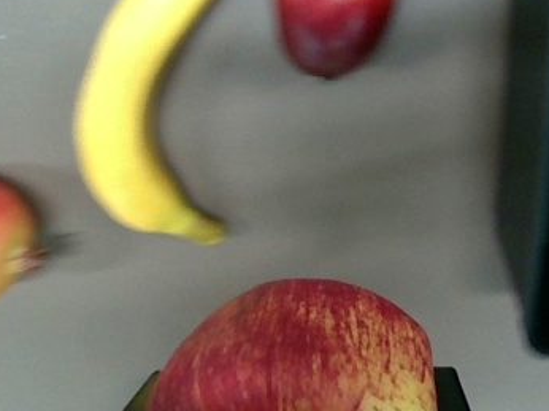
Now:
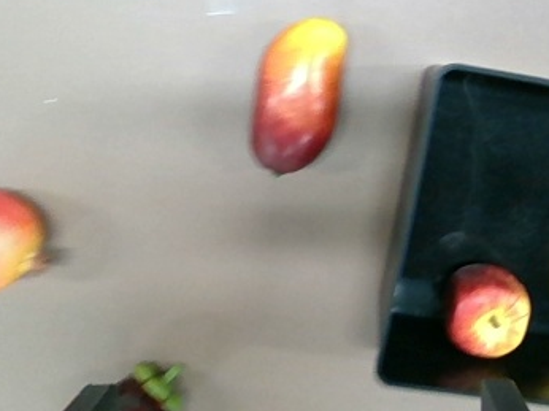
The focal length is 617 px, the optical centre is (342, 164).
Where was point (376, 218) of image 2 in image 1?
[478, 117]
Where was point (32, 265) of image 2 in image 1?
[26, 263]
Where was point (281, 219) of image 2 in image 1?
[345, 144]
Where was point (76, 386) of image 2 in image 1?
[129, 399]
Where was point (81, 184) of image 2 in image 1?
[67, 145]
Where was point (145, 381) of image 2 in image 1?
hidden
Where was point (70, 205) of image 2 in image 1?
[60, 176]
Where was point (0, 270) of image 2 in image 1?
out of view
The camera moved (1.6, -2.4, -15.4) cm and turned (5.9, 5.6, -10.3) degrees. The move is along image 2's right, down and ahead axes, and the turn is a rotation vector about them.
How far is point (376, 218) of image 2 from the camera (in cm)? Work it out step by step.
Same point in image 1: (478, 117)
Lens distortion: small
Corrected for the turn = (478, 117) rotated by (-5.9, -5.6, 10.3) degrees = (417, 200)
Shift in x = 417 - 376 = 41 px
Pixels from centre = 417 - 342 = 75 px
Depth = (focal length × move right - pixels from centre × move ahead) / shift = (617 × 1.6 - 75 × (-15.4)) / 41 = (987.2 - (-1155)) / 41 = 2142.2 / 41 = 52.2 cm
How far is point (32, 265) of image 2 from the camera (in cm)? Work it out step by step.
Same point in image 1: (26, 263)
Lens distortion: small
Corrected for the turn = (26, 263) rotated by (-5.9, -5.6, 10.3) degrees = (-81, 268)
Shift in x = -81 - 32 = -113 px
Pixels from centre = -81 - 342 = -423 px
Depth = (focal length × move right - pixels from centre × move ahead) / shift = (617 × 1.6 - (-423) × (-15.4)) / (-113) = (987.2 - 6514.2) / (-113) = -5527 / (-113) = 48.9 cm
